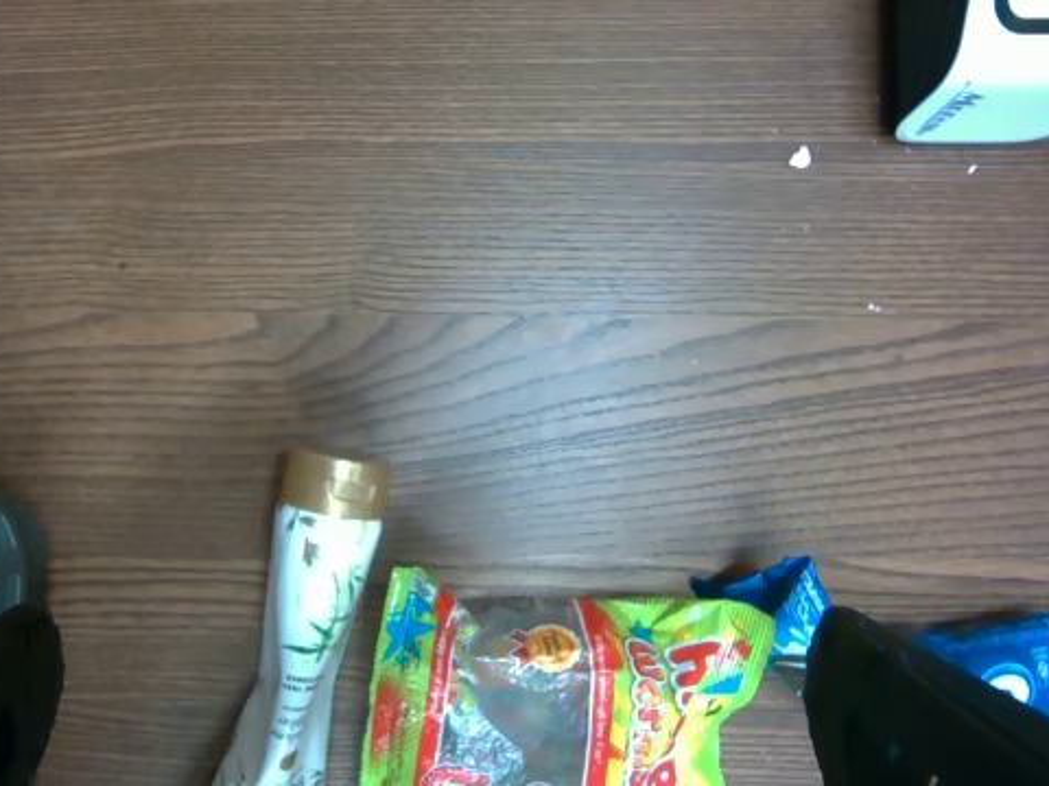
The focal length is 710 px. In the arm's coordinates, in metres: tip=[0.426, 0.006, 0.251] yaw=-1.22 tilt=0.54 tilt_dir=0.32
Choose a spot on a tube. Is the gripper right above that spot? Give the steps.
Tube: pixel (331, 483)
Where the gripper would land: (412, 507)
Gap right in the image ≈ -0.036 m
Gap up in the image ≈ 0.013 m
Image right, in the arm's axes = (cos(yaw), sin(yaw)) = (cos(-1.22), sin(-1.22)) = (0.344, -0.939)
Image up, in the arm's axes = (-sin(yaw), cos(yaw)) = (0.939, 0.344)
Move = gap right × image right + gap up × image up = -0.036 × (0.344, -0.939) + 0.013 × (0.939, 0.344) = (0.000, 0.038) m
Goal = tip + move = (0.426, 0.006) + (0.000, 0.038) = (0.426, 0.044) m
Distance to move = √(0.000² + 0.038²) = 0.038 m
Lined up (within 0.02 m)? 0.038 ≥ 0.02, so no
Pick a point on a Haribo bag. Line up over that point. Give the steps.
Haribo bag: pixel (556, 691)
Where the gripper would land: (412, 507)
Gap right in the image ≈ 0.063 m
Gap up in the image ≈ -0.075 m
Image right, in the arm's axes = (cos(yaw), sin(yaw)) = (cos(-1.22), sin(-1.22)) = (0.344, -0.939)
Image up, in the arm's axes = (-sin(yaw), cos(yaw)) = (0.939, 0.344)
Move = gap right × image right + gap up × image up = 0.063 × (0.344, -0.939) + (-0.075) × (0.939, 0.344) = (-0.049, -0.085) m
Goal = tip + move = (0.426, 0.006) + (-0.049, -0.085) = (0.377, -0.079) m
Distance to move = √((-0.049)² + (-0.085)²) = 0.098 m
Lined up to begin with (within 0.02 m)? 0.098 ≥ 0.02, so no
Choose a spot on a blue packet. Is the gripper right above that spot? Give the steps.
Blue packet: pixel (1002, 651)
Where the gripper would land: (412, 507)
Gap right in the image ≈ 0.269 m
Gap up in the image ≈ -0.060 m
Image right, in the arm's axes = (cos(yaw), sin(yaw)) = (cos(-1.22), sin(-1.22)) = (0.344, -0.939)
Image up, in the arm's axes = (-sin(yaw), cos(yaw)) = (0.939, 0.344)
Move = gap right × image right + gap up × image up = 0.269 × (0.344, -0.939) + (-0.060) × (0.939, 0.344) = (0.036, -0.273) m
Goal = tip + move = (0.426, 0.006) + (0.036, -0.273) = (0.462, -0.267) m
Distance to move = √(0.036² + (-0.273)²) = 0.275 m
Lined up (within 0.02 m)? 0.275 ≥ 0.02, so no
